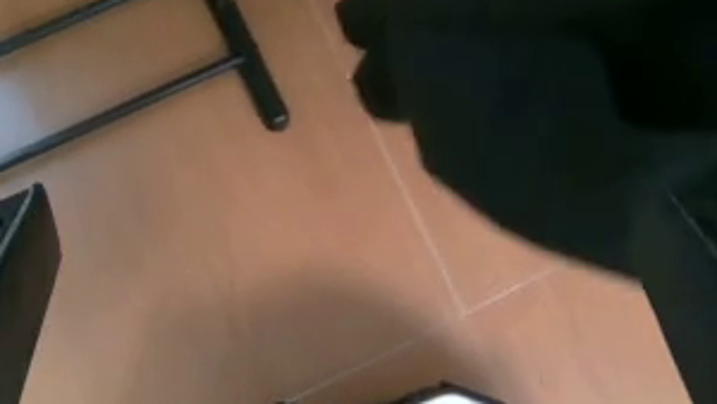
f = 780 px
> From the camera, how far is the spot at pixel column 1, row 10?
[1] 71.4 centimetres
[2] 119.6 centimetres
2
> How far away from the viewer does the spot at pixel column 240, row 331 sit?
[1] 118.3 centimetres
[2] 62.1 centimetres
1
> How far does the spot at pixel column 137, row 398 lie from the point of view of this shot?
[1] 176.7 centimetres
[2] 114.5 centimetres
2
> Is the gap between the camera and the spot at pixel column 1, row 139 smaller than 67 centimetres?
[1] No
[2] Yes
1
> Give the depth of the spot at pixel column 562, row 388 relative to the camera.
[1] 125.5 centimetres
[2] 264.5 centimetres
1
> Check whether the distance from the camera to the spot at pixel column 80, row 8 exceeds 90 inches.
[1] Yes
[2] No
2
